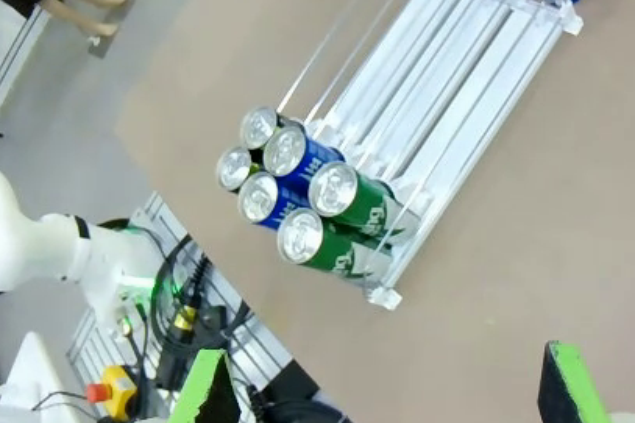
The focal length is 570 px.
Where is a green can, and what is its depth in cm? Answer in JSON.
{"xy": [359, 203], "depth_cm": 50.9}
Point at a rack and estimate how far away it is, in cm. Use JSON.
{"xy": [418, 102], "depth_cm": 66.0}
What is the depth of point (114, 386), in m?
0.895
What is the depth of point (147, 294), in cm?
95.4
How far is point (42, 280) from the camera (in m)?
2.626
